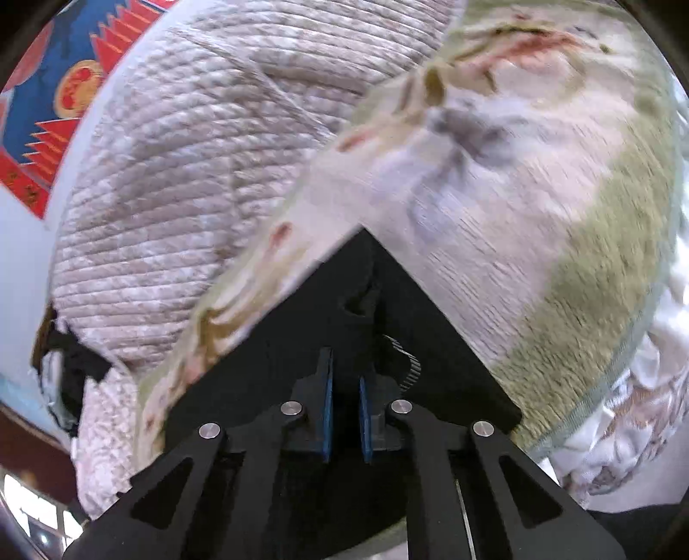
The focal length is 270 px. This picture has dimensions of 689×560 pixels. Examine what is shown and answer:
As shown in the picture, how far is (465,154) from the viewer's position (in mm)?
176

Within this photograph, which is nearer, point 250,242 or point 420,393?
point 420,393

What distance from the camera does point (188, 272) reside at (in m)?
0.497

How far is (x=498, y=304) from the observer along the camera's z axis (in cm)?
12.1

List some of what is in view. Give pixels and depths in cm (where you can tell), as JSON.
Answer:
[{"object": "pants", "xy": [302, 323]}, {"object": "grey-beige quilted cover", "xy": [194, 172], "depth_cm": 39.2}, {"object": "fleece blanket", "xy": [495, 194], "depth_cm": 13.8}, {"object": "poster", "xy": [56, 86]}]

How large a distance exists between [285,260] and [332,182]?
11.6 cm

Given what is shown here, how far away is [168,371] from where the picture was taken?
18.98 inches

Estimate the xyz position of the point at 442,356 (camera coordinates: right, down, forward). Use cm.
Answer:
(5.1, 3.5, 12.6)

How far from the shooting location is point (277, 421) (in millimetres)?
71

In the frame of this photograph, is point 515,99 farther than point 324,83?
No

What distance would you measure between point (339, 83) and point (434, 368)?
50.7 cm

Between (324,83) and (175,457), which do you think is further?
(324,83)

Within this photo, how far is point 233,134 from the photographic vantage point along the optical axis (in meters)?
0.383

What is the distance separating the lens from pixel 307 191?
0.365 m

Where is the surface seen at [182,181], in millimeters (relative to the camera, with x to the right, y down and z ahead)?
(-300, -200, 399)

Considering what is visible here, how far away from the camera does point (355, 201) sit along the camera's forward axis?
268mm

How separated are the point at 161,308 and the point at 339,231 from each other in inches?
19.32

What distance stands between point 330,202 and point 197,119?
0.300 m
